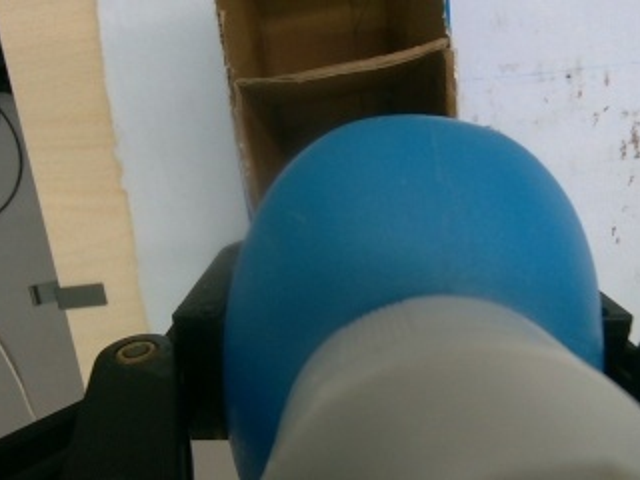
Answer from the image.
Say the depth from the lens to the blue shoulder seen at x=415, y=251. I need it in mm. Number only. 78
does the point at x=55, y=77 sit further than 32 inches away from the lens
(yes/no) No
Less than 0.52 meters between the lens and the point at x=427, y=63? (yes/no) Yes
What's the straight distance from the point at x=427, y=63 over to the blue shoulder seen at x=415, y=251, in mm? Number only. 159
